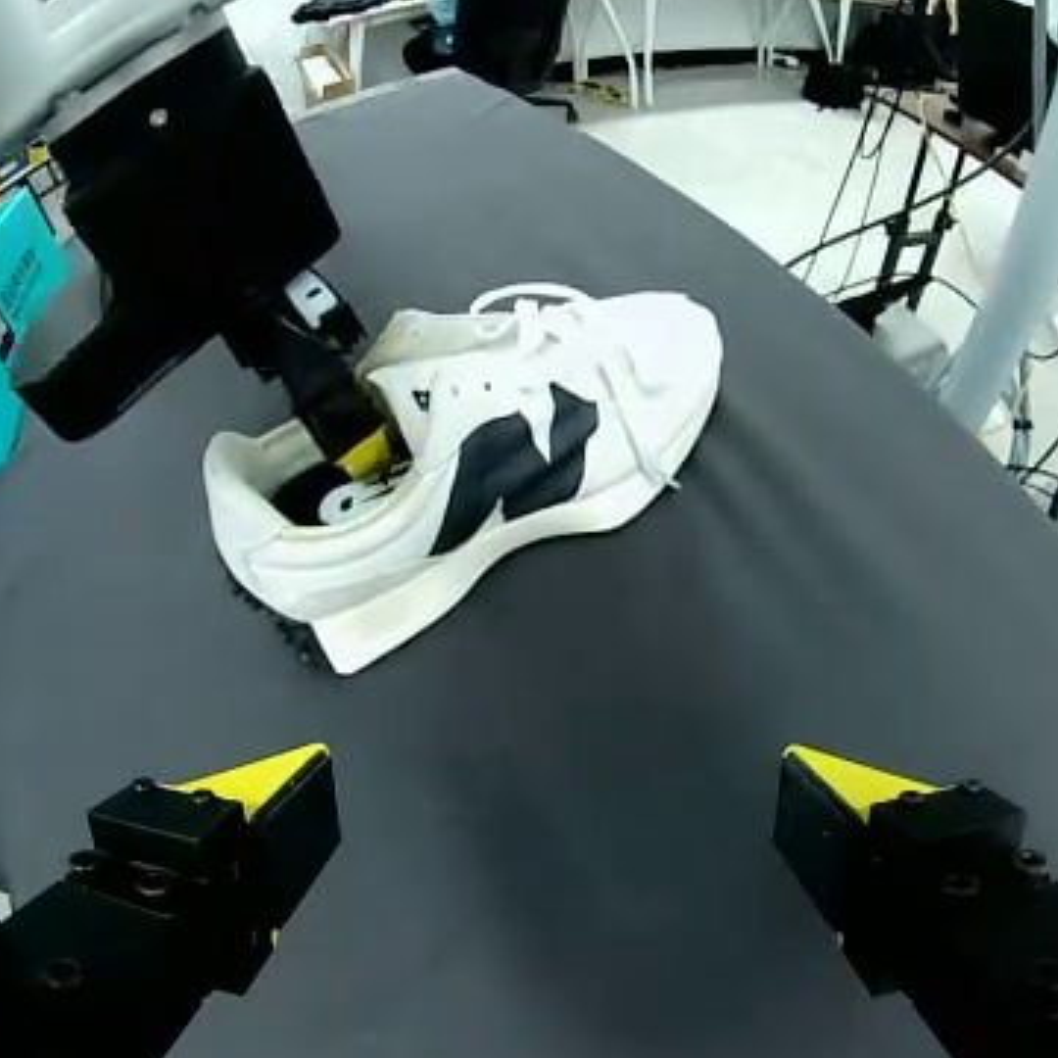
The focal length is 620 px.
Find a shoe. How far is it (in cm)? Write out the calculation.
Location: (548, 418)
Edge pixels: (400, 314), (524, 541)
Size in the image = sqrt((524 - 400)^2 + (541 - 314)^2) = 259 px
Physical size: about 12.1 cm
Distance from the camera = focal length * physical size / size in the image = 620 * 12.1 / 259 = 29.0 cm
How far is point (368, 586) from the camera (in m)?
0.26
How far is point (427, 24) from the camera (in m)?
1.95
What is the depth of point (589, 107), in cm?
262.9
